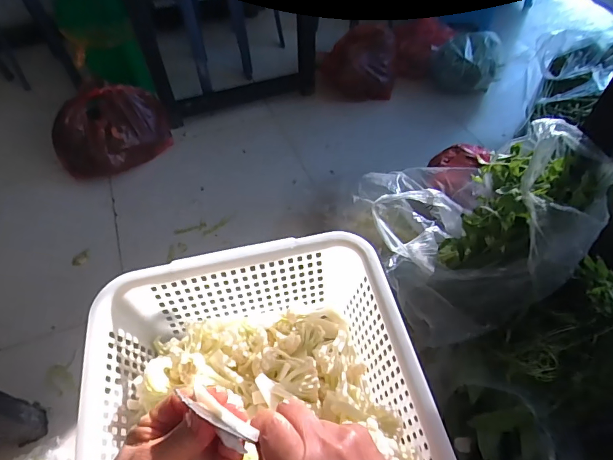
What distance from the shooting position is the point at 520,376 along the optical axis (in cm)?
63.1

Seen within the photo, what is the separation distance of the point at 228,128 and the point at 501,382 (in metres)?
1.153

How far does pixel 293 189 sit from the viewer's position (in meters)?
1.205

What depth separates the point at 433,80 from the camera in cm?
153.1

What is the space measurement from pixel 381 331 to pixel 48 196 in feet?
4.145

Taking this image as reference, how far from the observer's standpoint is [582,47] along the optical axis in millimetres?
1334

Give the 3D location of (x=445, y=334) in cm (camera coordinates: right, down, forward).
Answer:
(26.4, 19.8, 74.6)

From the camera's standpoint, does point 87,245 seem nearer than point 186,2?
Yes

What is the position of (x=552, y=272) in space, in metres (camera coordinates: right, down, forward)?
(0.365, 0.063, 0.585)

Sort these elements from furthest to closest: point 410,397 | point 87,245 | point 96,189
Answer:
point 96,189 > point 87,245 > point 410,397

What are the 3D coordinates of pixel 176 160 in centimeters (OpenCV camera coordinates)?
(-43.0, -23.2, 131.0)

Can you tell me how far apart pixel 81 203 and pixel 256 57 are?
973 mm

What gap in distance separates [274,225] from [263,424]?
92.2 centimetres

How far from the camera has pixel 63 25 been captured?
4.101 ft

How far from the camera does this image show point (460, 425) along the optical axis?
26.23 inches

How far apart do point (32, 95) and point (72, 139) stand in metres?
0.743

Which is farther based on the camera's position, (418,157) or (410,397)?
(418,157)

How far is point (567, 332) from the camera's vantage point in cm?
64.7

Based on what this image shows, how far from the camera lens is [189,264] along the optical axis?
430 millimetres

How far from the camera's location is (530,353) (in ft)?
2.100

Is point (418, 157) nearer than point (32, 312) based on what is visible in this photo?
No

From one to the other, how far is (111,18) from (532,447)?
1.522 meters

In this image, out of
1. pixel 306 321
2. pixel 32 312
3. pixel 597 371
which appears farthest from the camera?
pixel 32 312
